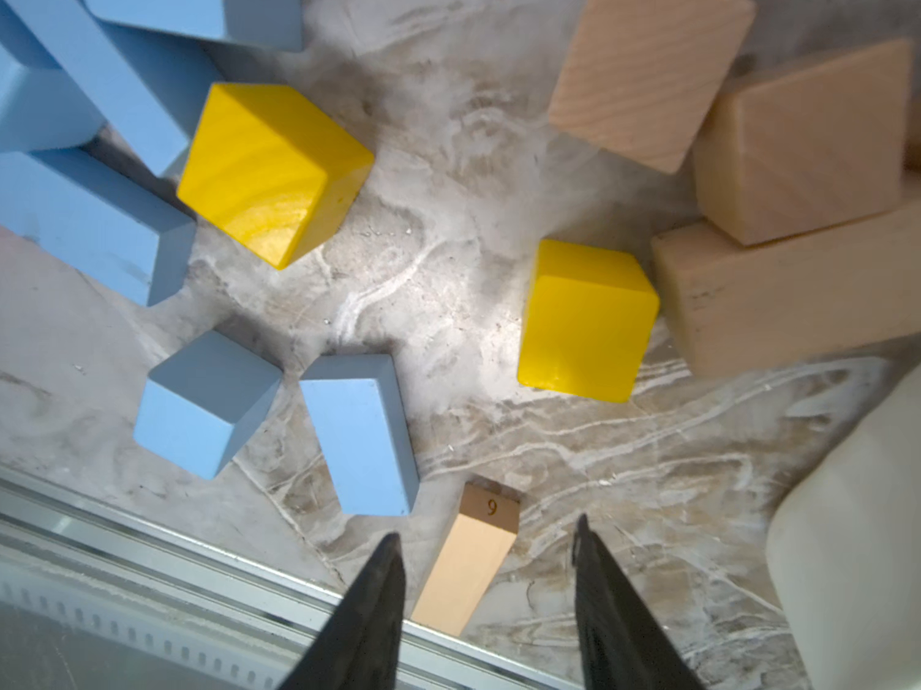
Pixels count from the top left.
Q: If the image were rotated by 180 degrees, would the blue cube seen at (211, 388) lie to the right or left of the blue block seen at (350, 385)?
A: Right
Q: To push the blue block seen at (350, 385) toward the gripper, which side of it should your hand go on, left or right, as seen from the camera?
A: Left
